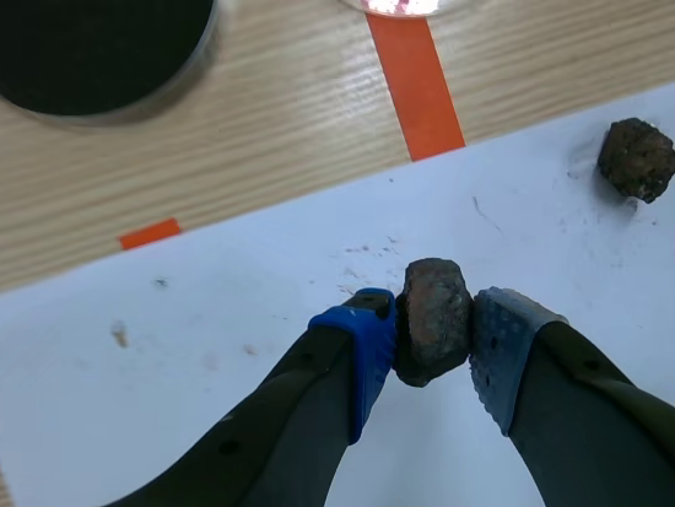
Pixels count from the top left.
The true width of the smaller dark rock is 3 centimeters.
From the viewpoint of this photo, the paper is 16 centimeters away.
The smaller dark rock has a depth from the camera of 16 centimeters.
